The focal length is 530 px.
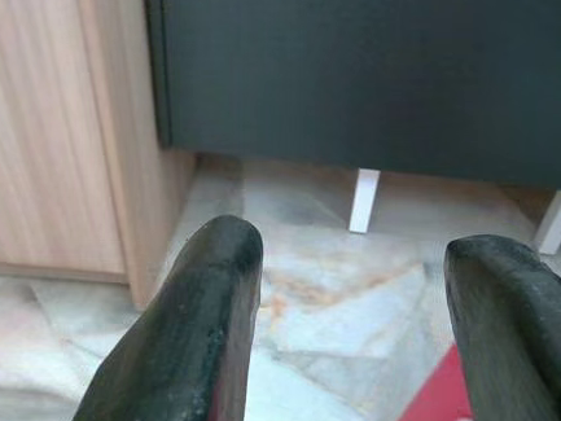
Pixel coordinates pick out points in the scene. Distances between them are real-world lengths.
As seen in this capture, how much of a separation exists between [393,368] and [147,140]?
515mm

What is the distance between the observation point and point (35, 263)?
0.819m

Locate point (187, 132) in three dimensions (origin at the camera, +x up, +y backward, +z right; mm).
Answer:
(122, -843, -145)

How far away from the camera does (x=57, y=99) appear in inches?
25.01

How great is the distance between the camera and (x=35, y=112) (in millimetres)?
649

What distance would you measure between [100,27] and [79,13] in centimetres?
2.8

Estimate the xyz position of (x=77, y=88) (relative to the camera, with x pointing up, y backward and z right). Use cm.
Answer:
(14.0, -62.4, -23.3)

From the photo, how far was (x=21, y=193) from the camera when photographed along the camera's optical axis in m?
0.733

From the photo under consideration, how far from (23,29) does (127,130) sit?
17.1 centimetres

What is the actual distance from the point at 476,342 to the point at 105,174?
0.669 metres

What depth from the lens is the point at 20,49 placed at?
60.0 centimetres

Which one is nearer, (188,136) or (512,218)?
(188,136)

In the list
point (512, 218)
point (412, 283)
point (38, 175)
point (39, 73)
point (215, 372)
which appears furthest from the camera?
point (512, 218)

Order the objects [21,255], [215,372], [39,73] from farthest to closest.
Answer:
[21,255] → [39,73] → [215,372]

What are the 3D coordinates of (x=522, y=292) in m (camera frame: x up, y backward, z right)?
(-0.012, -0.072, 0.034)

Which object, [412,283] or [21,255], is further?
[412,283]

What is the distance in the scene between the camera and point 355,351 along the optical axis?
83.8 centimetres

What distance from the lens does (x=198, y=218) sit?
1.064 metres

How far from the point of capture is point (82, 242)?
30.83 inches

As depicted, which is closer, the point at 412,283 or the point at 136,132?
the point at 136,132

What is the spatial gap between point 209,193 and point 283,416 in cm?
52.8

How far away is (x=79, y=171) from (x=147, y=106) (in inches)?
5.67

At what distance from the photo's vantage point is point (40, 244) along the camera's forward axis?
791 mm
